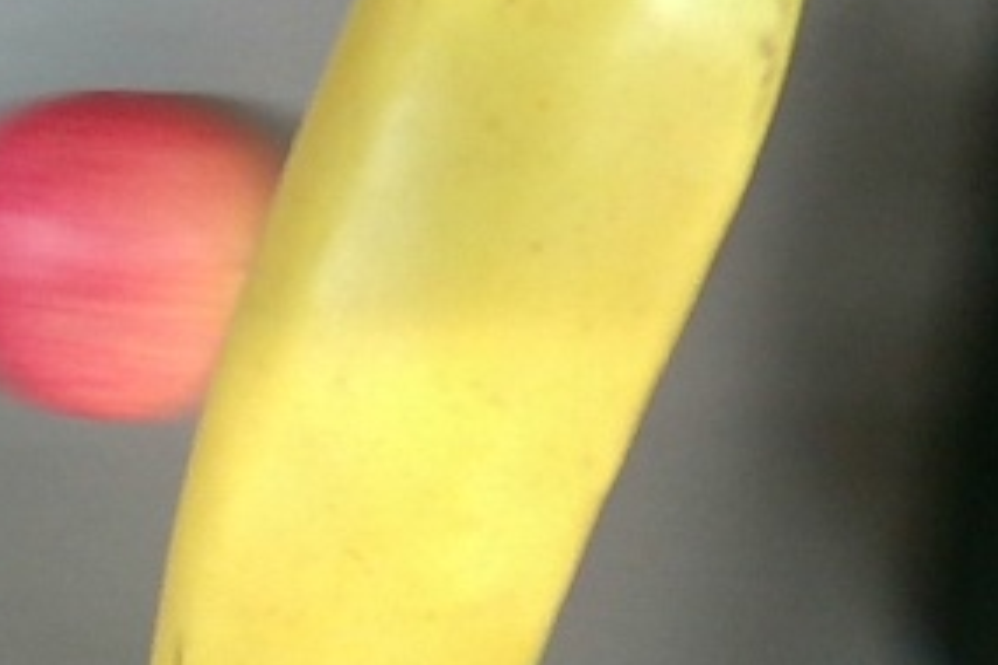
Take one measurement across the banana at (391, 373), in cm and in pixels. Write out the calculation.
True size ≈ 3.6 cm
Edges: (236, 321), (624, 451)
Size in pixels = √((624 - 236)² + (451 - 321)²) = 409 px
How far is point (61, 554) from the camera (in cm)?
36.8
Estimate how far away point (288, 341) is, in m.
0.114
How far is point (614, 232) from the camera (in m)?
0.107
